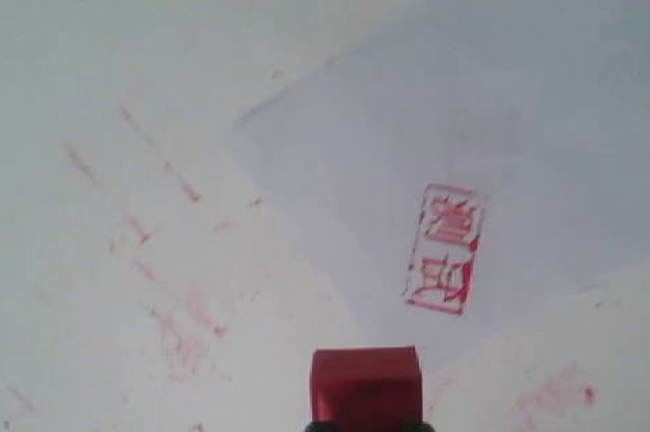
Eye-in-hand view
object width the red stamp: 0.02 metres.
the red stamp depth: 0.21 metres.
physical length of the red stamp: 0.04 metres.
